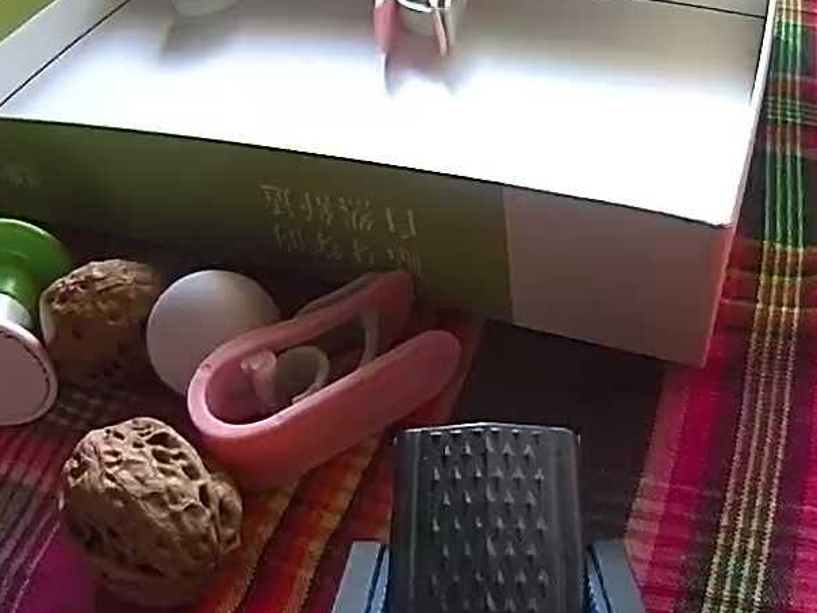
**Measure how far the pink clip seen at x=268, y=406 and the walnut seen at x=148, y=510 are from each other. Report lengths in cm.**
3.3 cm

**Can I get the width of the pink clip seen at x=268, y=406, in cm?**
2.5 cm

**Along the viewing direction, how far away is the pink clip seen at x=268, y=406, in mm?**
141 mm

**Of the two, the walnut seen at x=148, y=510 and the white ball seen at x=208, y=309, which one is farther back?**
the white ball

